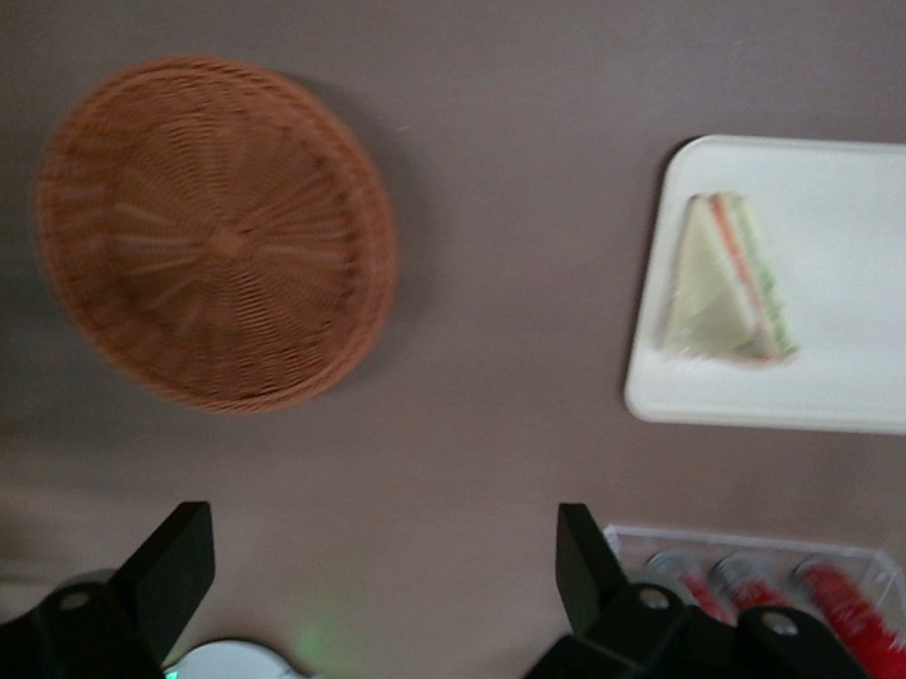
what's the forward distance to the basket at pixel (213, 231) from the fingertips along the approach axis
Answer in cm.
36.1 centimetres

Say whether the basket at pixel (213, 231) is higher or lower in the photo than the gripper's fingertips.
higher

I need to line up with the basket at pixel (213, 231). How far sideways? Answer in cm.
17.6 centimetres to the left

